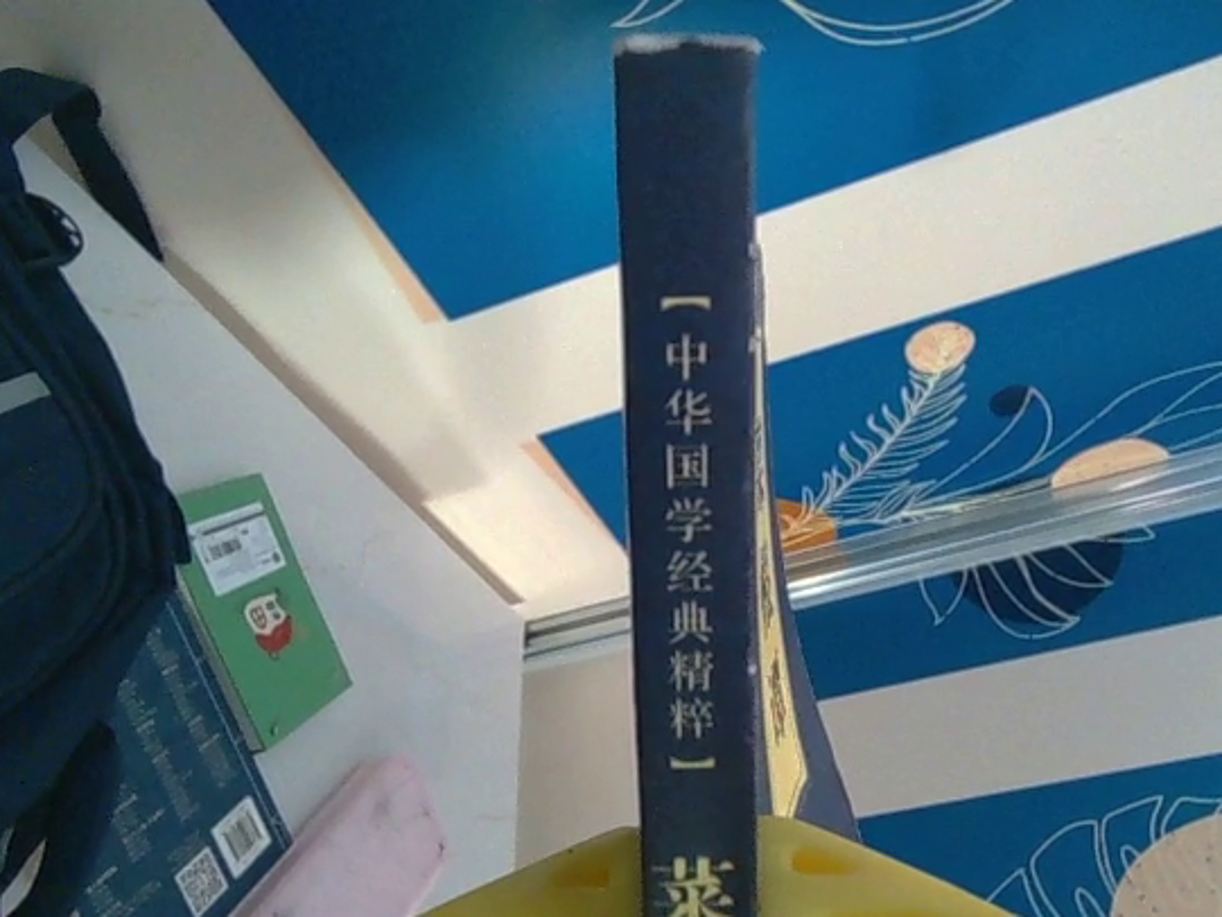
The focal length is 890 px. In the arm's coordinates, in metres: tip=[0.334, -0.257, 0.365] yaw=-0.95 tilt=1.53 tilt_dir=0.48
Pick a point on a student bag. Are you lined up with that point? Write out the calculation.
Student bag: at (35, 522)
Where the gripper would land if it went straight down: left of the picture
Error right in the picture ≈ 0.007 m
Error up in the picture ≈ 0.201 m
Picture right, in the arm's axes = (cos(yaw), sin(yaw)) = (cos(-0.95), sin(-0.95)) = (0.582, -0.813)
Picture up, in the arm's axes = (-sin(yaw), cos(yaw)) = (0.813, 0.582)
Move = error right · picture right + error up · picture up = 0.007 · (0.582, -0.813) + 0.201 · (0.813, 0.582) = (0.167, 0.111) m
Target = tip + move = (0.334, -0.257) + (0.167, 0.111) = (0.501, -0.146) m
Distance to move = √(0.167² + 0.111²) = 0.201 m
Lined up (within 0.02 m)? 0.201 ≥ 0.02, so no
